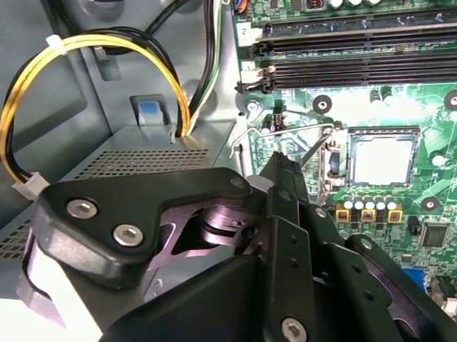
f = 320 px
The width of the cpu at [383, 160] is 39 mm.
